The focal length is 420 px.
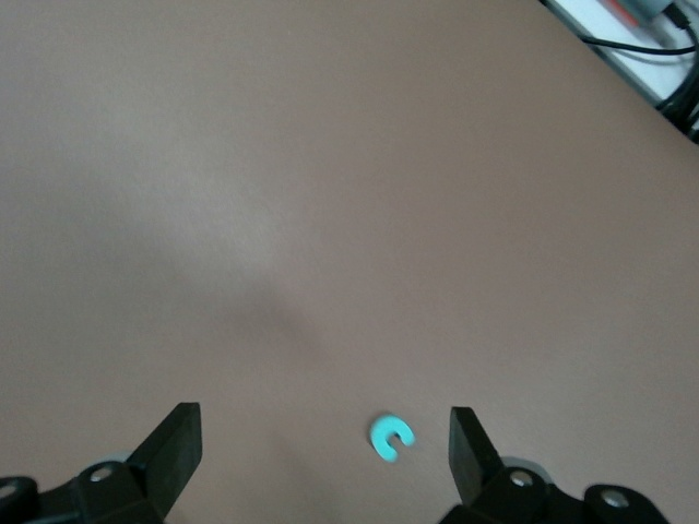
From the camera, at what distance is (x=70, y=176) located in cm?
27.2

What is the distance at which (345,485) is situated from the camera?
262mm

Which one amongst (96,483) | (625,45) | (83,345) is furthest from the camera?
(625,45)

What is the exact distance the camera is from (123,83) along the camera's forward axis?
286 millimetres

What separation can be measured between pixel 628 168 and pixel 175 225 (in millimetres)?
335

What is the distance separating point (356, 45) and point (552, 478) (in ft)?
1.091

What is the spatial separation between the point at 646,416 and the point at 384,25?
339mm

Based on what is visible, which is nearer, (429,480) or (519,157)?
(429,480)

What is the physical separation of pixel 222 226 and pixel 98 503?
20.6 cm

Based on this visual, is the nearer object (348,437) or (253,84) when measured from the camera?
(348,437)

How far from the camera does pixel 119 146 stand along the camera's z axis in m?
0.279

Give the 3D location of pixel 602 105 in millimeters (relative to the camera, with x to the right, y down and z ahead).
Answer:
(196, -127, 329)

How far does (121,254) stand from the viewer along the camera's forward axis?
0.879 ft

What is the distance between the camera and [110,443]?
25.0 centimetres

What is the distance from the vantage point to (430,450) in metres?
0.271

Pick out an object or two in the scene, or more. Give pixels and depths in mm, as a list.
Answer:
- small teal C-shaped letter (388, 433): 268 mm

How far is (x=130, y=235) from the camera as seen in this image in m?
0.270

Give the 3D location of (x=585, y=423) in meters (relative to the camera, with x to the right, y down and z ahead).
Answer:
(0.159, 0.107, 0.287)
